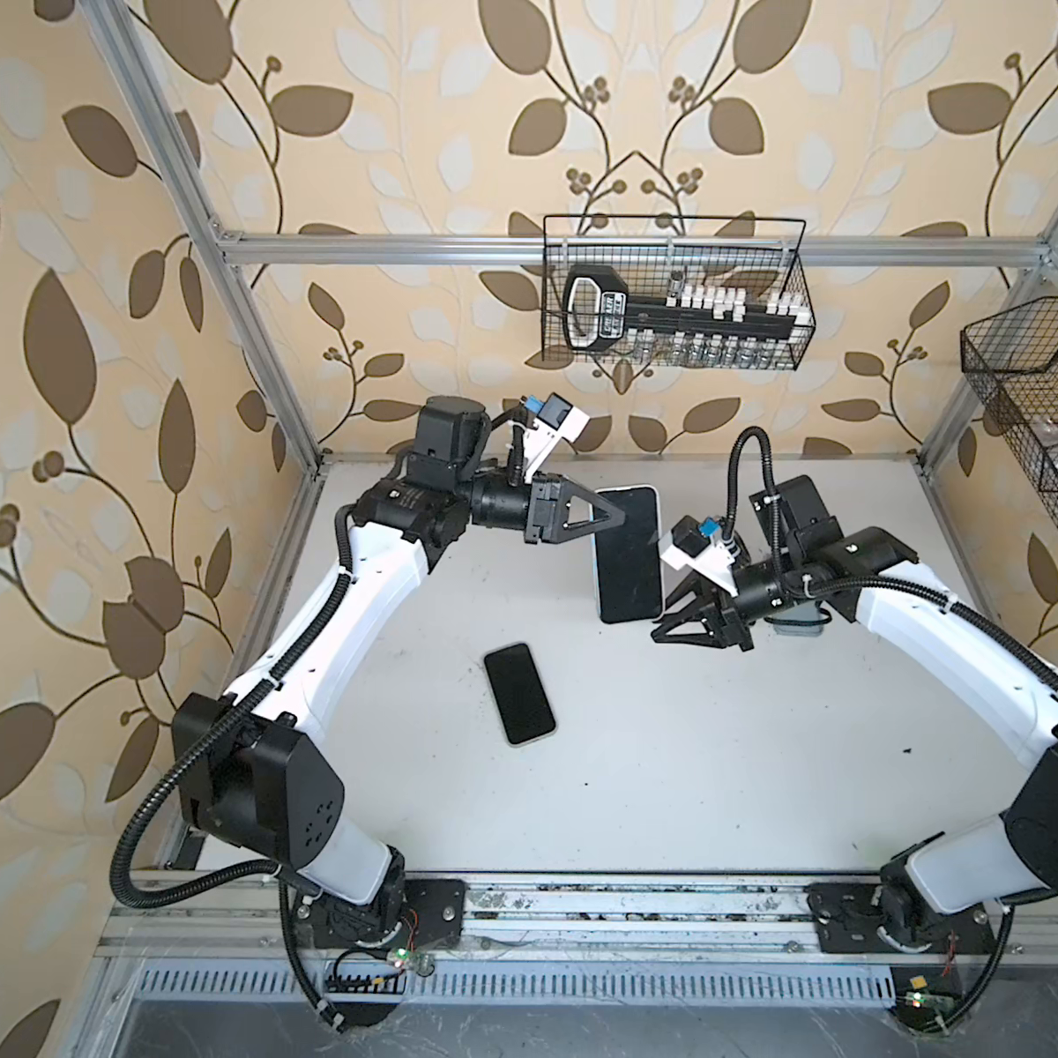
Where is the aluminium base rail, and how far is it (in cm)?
(730, 919), 76.0 cm
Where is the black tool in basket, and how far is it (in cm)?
(599, 309), 84.8 cm
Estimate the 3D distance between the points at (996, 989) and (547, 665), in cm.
62.9
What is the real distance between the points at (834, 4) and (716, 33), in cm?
13.1
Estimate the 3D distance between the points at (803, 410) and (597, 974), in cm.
93.0
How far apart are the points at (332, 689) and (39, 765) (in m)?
0.432
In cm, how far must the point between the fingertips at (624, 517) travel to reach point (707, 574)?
10.2
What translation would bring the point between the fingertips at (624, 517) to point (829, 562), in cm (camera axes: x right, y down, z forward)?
17.8, 4.0, -8.7
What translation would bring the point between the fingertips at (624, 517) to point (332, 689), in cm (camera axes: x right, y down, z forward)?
-22.6, 12.7, -19.6
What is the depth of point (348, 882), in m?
0.598
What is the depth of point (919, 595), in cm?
53.1
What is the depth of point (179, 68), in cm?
78.6
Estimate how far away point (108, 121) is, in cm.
76.7
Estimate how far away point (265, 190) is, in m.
0.888
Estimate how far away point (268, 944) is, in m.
0.738
